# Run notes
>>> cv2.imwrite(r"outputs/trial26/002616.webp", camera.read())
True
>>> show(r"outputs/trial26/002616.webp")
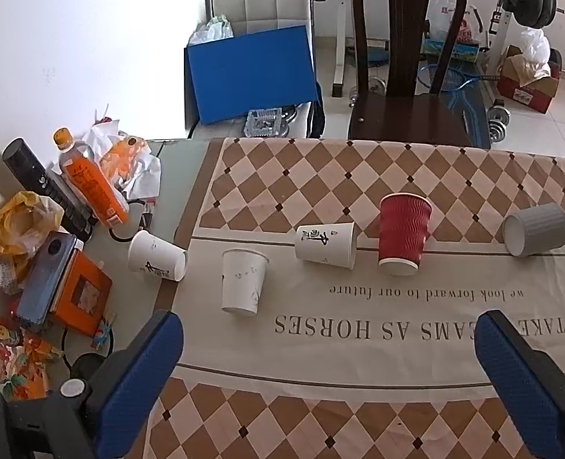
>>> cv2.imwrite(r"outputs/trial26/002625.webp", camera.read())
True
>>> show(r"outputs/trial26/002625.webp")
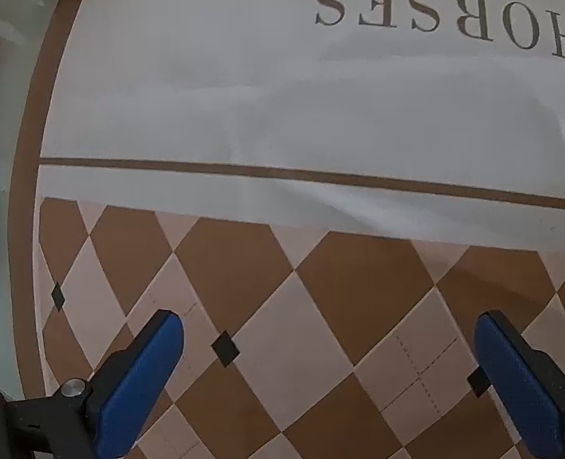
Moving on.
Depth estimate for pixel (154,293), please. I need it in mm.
173
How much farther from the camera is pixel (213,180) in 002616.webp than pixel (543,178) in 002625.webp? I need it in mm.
582
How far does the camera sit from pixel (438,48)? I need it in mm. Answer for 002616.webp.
1723
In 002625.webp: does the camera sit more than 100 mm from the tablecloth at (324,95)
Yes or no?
Yes.
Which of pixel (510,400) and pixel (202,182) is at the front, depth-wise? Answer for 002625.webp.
pixel (510,400)
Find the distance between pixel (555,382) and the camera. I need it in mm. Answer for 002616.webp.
66
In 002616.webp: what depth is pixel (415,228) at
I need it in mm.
516
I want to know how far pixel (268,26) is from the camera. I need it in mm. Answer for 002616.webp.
1232
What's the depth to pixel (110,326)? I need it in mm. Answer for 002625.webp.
182
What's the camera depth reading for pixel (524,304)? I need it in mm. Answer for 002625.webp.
129
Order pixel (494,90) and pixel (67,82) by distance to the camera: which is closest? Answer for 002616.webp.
pixel (67,82)
